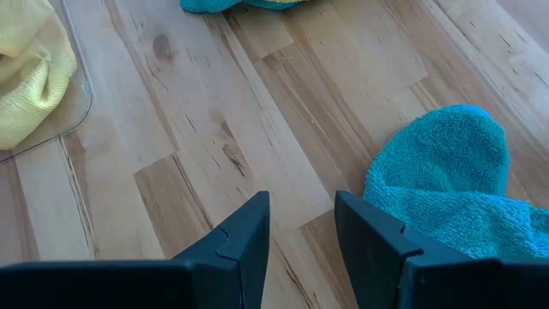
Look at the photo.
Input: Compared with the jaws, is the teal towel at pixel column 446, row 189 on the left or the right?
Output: For the teal towel at pixel column 446, row 189, it's right.
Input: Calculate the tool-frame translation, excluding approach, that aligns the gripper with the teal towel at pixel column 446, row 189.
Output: It's 112 mm to the right and 40 mm down.
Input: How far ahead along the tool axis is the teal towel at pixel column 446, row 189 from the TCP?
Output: That'd be 87 mm.
